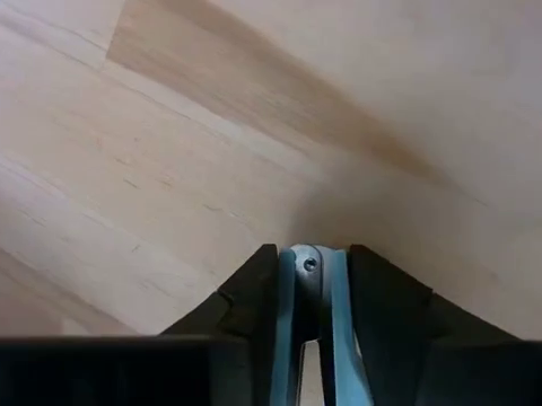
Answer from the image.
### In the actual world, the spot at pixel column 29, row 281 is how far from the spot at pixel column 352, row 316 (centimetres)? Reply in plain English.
Close to 11.4 centimetres.

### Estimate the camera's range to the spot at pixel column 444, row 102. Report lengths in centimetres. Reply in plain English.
Its depth is about 8.8 centimetres.

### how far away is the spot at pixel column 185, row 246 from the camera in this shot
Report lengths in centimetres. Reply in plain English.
About 11.3 centimetres from the camera.

